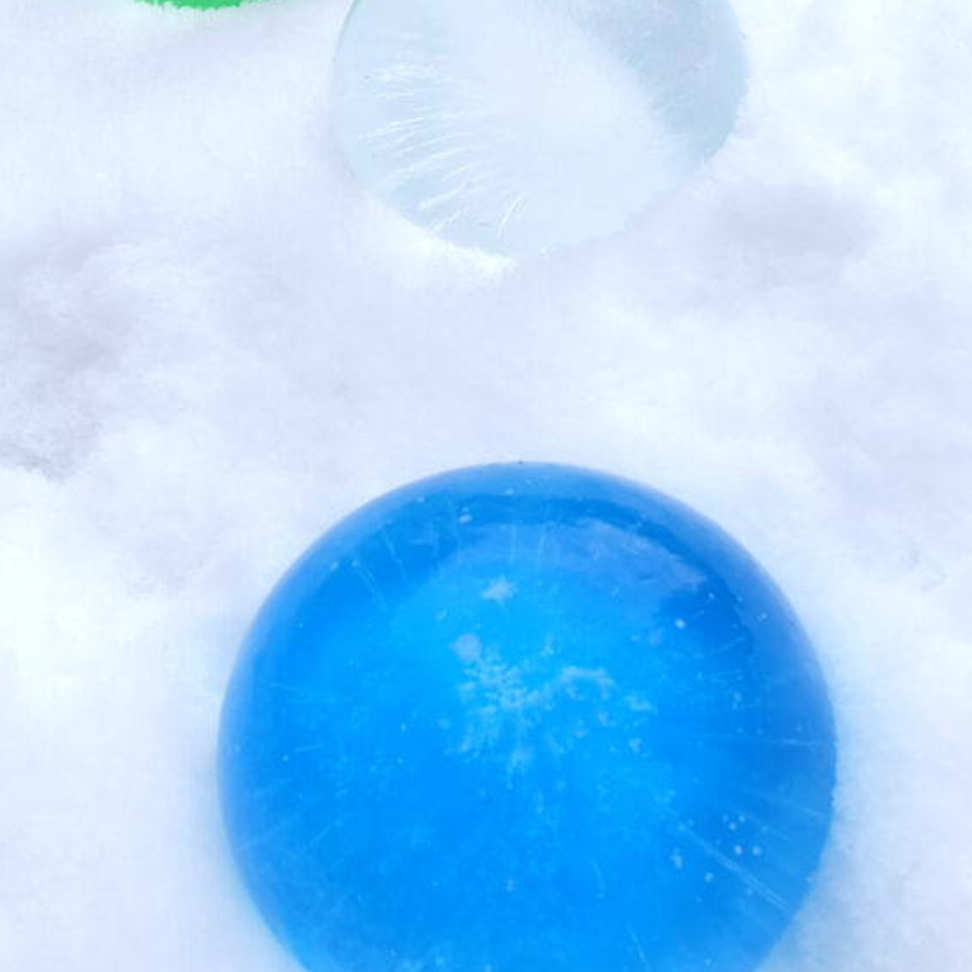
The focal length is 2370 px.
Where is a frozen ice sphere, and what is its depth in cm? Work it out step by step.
Location: (528, 758)
Opposite edges: (223, 715), (831, 801)
Span in the image = √((831 - 223)² + (801 - 715)²) = 614 px
Real span ≈ 18.0 cm
Depth = focal length × real span / span in the image = 2370 × 18.0 / 614 = 69.5 cm
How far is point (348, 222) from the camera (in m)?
0.879
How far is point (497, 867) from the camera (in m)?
0.678
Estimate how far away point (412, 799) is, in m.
0.688
